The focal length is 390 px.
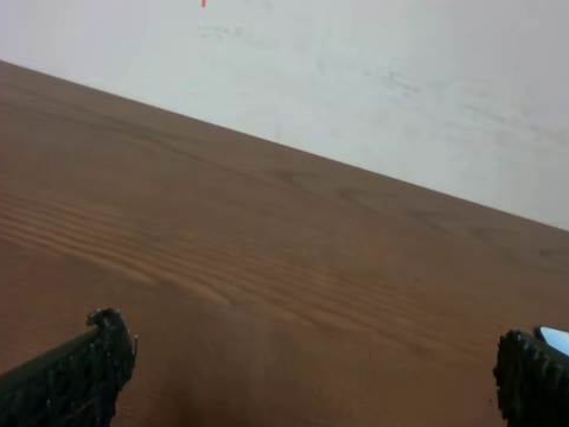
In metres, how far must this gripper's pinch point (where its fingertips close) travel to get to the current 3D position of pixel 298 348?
0.215

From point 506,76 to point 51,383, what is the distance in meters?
0.601

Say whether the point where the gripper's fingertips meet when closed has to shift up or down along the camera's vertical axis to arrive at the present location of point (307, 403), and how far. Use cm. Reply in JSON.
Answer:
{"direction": "down", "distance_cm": 9.6}

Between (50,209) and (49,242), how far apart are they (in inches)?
1.84

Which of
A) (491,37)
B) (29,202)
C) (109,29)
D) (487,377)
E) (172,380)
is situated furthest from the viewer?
(109,29)

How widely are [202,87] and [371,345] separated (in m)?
0.443

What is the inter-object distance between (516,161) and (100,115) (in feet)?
1.998

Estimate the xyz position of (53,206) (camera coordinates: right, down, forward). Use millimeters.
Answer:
(-210, -6, 368)

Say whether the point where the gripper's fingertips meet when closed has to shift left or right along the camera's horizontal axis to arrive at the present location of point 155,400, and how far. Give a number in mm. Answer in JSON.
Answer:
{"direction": "left", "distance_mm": 86}

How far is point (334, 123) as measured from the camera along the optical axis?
1.901 feet

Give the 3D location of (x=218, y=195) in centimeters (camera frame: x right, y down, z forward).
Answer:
(-7.4, -2.1, 45.1)

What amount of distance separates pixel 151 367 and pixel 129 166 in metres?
0.262

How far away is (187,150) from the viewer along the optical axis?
0.519m

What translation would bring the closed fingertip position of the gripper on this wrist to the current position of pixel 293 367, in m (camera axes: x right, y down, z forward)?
(0.000, 0.079, 0.188)

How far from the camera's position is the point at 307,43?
0.530m

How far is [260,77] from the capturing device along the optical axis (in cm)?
56.2

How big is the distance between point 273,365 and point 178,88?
0.452m

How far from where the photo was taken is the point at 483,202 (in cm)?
60.7

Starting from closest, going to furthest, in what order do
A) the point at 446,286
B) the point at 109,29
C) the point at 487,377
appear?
the point at 487,377 → the point at 446,286 → the point at 109,29

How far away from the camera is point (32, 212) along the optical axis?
35.5 centimetres

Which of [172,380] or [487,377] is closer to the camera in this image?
[172,380]

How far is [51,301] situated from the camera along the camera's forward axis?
284mm

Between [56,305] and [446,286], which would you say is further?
[446,286]

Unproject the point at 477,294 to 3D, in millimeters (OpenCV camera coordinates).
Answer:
(214, 90, 410)

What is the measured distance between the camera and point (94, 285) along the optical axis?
12.03 inches

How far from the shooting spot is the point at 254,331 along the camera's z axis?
0.990 feet

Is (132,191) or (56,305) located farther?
(132,191)
